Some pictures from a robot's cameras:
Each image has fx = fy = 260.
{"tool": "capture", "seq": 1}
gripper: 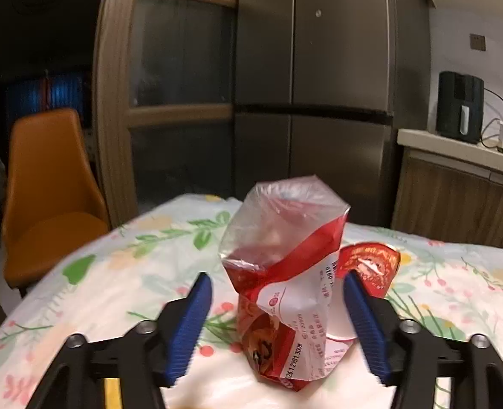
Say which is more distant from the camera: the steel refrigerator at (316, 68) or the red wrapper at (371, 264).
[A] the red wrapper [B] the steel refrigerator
B
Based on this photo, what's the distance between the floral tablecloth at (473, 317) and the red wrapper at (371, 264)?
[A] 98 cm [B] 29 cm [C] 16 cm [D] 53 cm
C
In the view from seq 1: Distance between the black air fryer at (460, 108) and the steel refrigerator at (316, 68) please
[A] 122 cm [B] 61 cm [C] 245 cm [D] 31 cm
B
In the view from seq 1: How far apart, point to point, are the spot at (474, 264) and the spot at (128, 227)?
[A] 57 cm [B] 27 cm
A
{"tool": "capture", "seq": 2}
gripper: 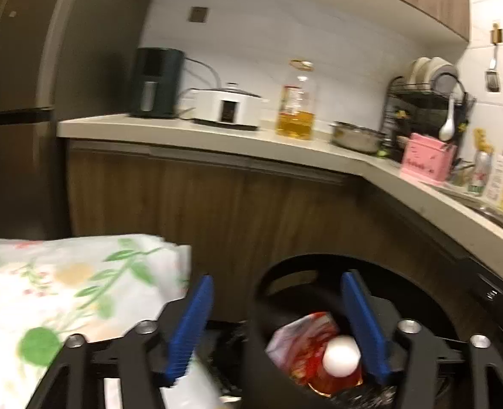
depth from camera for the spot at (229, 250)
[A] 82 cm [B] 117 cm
A
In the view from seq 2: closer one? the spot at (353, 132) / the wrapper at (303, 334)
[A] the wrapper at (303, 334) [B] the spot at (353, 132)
A
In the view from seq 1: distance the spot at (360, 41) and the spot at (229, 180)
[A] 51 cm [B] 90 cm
B
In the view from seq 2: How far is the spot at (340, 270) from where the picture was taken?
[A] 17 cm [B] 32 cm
B
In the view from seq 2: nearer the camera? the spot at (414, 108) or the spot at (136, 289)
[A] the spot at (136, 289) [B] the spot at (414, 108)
A
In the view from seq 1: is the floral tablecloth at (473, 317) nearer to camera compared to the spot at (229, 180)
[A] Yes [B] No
A
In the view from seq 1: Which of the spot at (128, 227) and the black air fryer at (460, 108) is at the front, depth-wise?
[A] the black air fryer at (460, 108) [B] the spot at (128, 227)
B
